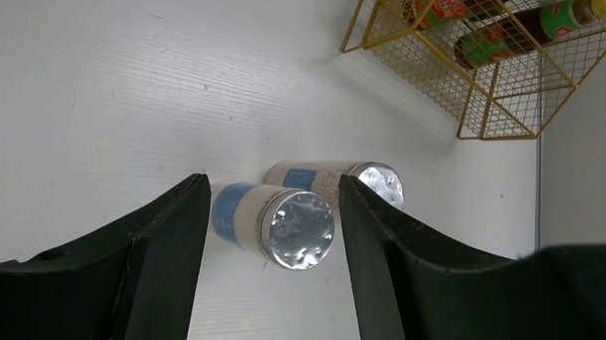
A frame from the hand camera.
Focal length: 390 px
tool tip to the silver lid at pixel (x=299, y=224), distance please 13.5 cm
